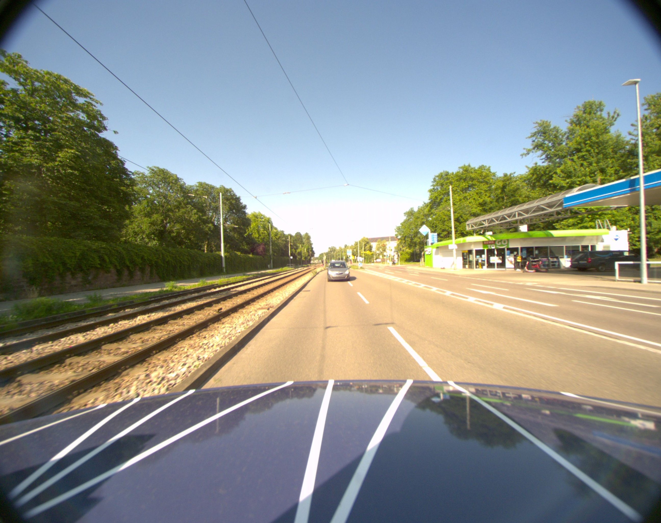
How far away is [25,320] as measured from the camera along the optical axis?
684 centimetres

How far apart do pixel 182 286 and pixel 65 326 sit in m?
9.90

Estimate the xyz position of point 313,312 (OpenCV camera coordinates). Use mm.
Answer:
(-619, 1598, 7670)

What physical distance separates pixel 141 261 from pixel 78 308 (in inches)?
386

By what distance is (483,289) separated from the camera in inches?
463

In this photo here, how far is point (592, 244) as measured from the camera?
76.4 feet

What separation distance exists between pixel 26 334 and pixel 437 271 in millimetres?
32363

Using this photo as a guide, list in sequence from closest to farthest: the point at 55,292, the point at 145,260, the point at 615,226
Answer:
the point at 55,292, the point at 145,260, the point at 615,226

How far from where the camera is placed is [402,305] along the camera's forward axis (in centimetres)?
821

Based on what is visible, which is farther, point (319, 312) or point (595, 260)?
point (595, 260)

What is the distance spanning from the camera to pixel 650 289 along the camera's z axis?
10.3 metres

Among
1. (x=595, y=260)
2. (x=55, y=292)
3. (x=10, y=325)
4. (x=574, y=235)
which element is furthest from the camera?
(x=574, y=235)

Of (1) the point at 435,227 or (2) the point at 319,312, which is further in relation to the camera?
(1) the point at 435,227

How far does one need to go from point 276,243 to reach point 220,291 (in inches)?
1920

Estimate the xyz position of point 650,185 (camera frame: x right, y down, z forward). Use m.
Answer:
(15.84, -3.91, 11.53)

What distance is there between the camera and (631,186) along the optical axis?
12256mm

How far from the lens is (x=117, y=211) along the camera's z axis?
17.4 metres

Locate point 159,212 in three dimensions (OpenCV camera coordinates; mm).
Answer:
(-22204, -6615, 29808)

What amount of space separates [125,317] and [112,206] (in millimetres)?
13812

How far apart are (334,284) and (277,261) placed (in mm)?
46654

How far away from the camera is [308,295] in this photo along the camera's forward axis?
38.9 feet

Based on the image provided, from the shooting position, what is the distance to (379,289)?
1267cm
